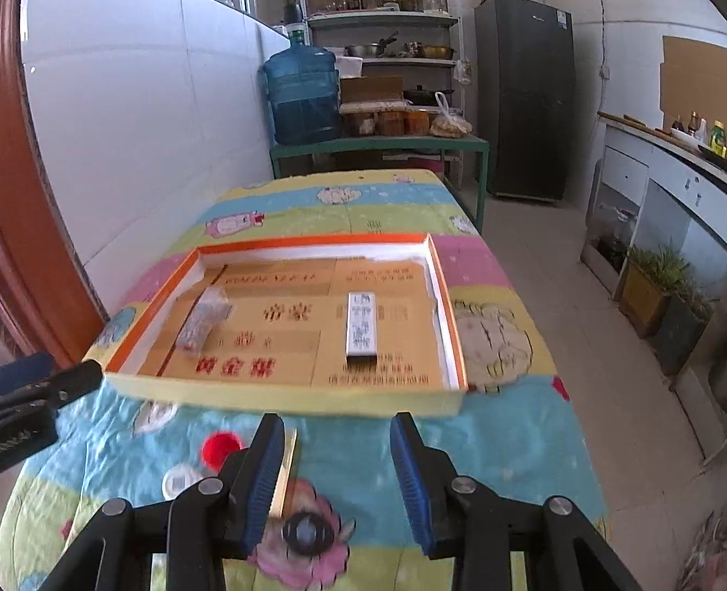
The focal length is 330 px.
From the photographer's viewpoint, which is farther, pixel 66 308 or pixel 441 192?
pixel 441 192

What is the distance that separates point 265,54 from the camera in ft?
3.359

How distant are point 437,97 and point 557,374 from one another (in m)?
1.146

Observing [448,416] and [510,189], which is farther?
[510,189]

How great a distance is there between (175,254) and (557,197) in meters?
2.408

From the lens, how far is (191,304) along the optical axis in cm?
33.7

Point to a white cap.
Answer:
(179,481)

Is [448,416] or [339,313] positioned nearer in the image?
[448,416]

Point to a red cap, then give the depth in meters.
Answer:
[220,445], 0.198 meters

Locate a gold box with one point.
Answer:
(289, 467)

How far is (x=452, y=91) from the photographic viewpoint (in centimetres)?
180.2

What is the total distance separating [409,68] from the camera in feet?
6.363

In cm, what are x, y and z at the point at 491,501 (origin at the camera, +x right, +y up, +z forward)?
(3.3, -4.9, 6.6)

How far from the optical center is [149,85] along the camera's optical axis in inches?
16.26

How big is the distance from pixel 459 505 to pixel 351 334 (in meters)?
0.212

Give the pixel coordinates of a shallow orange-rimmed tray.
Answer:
[289,394]

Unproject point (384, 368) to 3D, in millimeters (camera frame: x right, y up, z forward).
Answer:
(17, -58, 261)

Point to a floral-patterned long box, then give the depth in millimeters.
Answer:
(361, 326), 282 millimeters

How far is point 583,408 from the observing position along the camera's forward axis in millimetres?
773

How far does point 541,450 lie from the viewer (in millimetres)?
191

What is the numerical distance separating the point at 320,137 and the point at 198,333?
106.5 cm

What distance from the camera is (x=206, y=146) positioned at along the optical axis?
0.654 m
